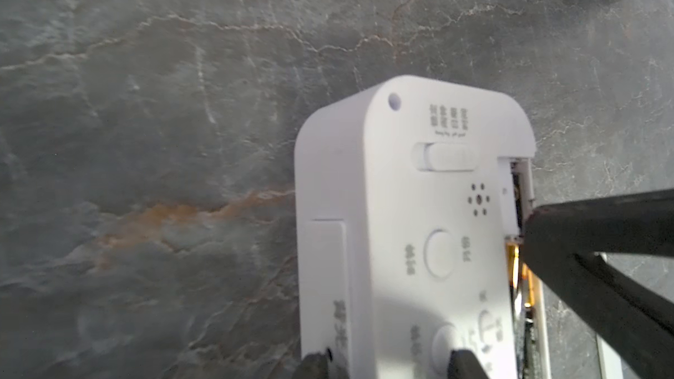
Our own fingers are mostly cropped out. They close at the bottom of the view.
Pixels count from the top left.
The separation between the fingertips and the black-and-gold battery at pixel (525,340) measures 5.3 cm.
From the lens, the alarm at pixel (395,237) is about 9.1 cm away.
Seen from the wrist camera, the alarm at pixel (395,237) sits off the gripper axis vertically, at 3.2 cm up.
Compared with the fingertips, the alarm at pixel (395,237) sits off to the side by 0.4 cm to the right.
